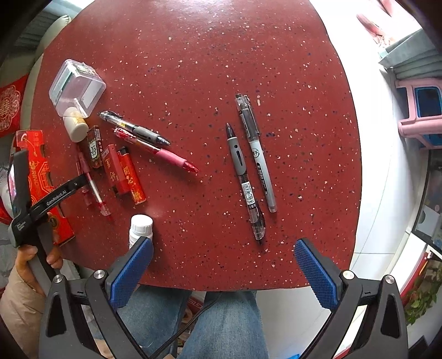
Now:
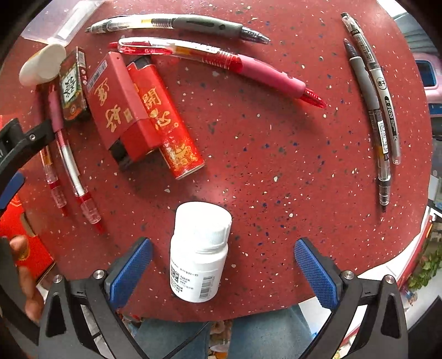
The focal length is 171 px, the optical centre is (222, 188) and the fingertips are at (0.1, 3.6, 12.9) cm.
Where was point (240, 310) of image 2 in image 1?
[169, 282]
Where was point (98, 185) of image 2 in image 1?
[108, 199]
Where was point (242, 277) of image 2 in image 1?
[165, 258]
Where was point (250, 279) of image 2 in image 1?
[170, 260]
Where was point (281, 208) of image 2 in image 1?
[178, 225]
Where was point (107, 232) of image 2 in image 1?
[110, 221]
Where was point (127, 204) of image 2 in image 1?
[119, 210]
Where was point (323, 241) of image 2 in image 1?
[209, 250]
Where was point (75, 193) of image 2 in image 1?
[96, 200]
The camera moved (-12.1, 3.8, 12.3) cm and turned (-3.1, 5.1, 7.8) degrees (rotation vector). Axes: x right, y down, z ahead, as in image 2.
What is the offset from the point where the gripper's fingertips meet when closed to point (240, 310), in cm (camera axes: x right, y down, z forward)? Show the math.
In image 1: (169, 282)
Lens distortion: too large to triangulate
Depth ≈ 15.9 cm
Right of the camera ≈ 2.1 cm
Down from the camera ≈ 13.9 cm
Offset = (right, down, depth) - fingertips = (2.1, 13.9, 15.9) - (0.1, 3.6, 12.9) = (2.0, 10.3, 3.0) cm
Between the fingers? no
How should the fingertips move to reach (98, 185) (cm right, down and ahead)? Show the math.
In image 1: (108, 199)
Lens distortion: too large to triangulate
Depth ≈ 11.5 cm
Right of the camera ≈ -10.2 cm
Down from the camera ≈ -0.3 cm
Offset = (right, down, depth) - fingertips = (-10.2, -0.3, 11.5) - (0.1, 3.6, 12.9) = (-10.3, -3.9, -1.4) cm
Between the fingers? no
